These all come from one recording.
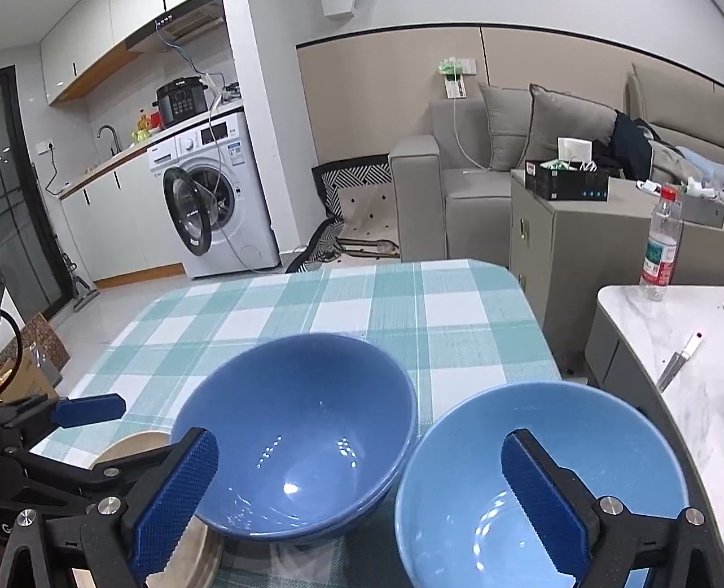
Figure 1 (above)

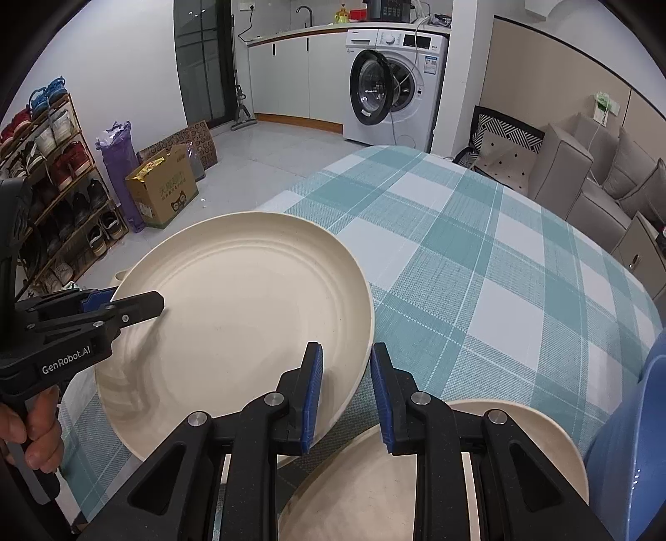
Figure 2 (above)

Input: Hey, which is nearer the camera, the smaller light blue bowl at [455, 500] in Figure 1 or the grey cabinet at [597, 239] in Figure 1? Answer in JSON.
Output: {"estimate": "smaller light blue bowl"}
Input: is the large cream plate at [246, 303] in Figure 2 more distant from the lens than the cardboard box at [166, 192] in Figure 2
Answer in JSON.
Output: {"estimate": false}
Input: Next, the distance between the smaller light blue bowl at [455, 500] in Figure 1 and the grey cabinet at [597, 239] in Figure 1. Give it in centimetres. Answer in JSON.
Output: {"estimate_cm": 66.2}
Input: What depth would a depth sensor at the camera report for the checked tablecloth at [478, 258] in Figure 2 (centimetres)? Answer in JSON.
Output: {"estimate_cm": 24.0}
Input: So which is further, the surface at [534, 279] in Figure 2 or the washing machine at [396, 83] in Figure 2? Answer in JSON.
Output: {"estimate": "washing machine at [396, 83] in Figure 2"}
